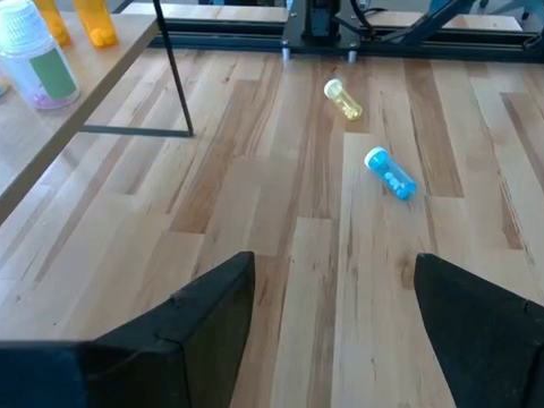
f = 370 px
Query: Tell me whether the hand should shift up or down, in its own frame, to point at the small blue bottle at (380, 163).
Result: down
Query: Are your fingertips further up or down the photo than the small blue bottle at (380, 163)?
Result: down
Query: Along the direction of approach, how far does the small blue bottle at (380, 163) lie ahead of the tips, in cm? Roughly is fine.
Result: 30
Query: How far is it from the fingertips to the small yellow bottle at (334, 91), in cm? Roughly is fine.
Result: 43
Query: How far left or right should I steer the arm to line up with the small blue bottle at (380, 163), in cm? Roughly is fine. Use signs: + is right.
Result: 7
